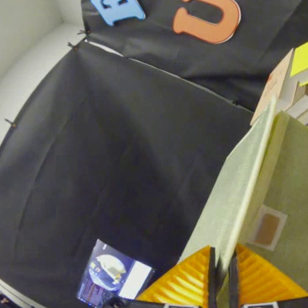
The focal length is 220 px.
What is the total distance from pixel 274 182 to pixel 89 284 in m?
1.219

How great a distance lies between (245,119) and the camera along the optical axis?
1020 millimetres

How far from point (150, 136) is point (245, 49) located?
656mm

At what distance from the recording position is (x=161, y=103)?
3.676ft

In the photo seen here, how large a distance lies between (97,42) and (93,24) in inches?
6.77

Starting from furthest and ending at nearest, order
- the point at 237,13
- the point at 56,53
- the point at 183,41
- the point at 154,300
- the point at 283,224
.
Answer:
1. the point at 56,53
2. the point at 183,41
3. the point at 237,13
4. the point at 283,224
5. the point at 154,300

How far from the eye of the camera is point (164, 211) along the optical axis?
41.01 inches

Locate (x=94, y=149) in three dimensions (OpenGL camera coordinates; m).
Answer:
(-0.334, 0.028, -1.148)

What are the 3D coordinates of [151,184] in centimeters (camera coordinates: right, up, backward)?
(-1.7, -17.3, -107.0)

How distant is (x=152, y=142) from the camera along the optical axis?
1097 mm

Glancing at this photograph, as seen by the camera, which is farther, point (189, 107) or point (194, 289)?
point (189, 107)

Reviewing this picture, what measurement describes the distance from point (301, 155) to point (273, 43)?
0.751 metres

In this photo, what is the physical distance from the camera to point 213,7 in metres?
0.653

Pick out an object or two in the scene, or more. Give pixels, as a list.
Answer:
- lid (234, 190)

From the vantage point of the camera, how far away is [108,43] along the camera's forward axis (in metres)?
1.253

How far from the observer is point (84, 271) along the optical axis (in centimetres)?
101.2

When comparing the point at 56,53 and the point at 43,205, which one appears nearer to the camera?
the point at 43,205

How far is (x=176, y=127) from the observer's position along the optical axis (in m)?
1.083
